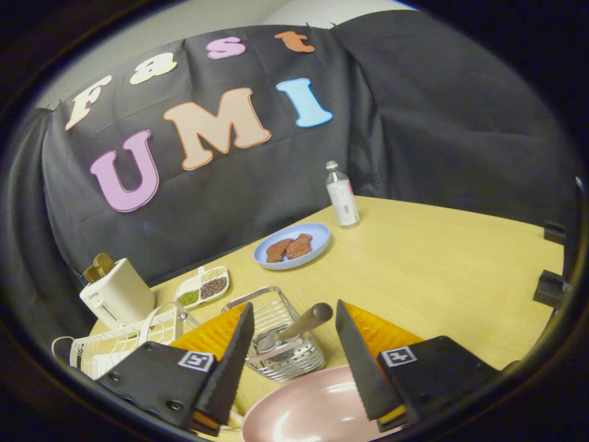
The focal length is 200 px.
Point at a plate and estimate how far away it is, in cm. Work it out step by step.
Position in the image: (314, 229)
Edge pixels: (254, 259), (329, 234)
Size in pixels = √((329 − 254)² + (259 − 234)²) = 79 px
Real size ≈ 20.9 cm
Depth = focal length × real size / size in pixels = 200 × 20.9 / 79 = 52.9 cm
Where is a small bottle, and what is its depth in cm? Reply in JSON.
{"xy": [338, 186], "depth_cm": 50.4}
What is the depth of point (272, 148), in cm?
73.1
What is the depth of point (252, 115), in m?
0.662
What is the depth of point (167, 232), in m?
0.636
